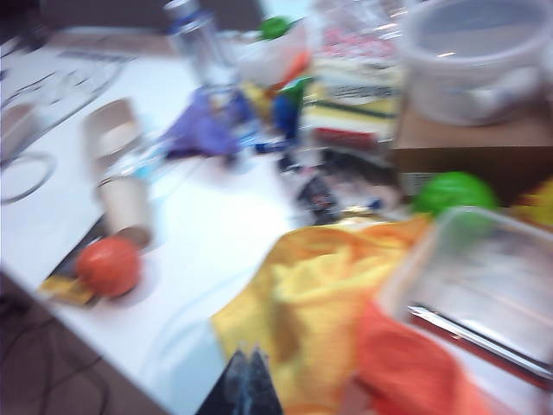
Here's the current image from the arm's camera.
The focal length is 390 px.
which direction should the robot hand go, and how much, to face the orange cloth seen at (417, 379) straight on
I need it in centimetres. Right by 10.1 cm, down by 16.3 cm.
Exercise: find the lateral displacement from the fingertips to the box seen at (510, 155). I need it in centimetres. Right by 23.1 cm.
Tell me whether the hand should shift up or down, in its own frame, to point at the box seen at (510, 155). Down.
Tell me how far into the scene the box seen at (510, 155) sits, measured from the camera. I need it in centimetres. 39.5 cm.
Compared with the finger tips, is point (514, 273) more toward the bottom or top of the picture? Top.
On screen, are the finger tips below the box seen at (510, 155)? Yes.
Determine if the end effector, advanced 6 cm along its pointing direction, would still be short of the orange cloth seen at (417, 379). Yes.
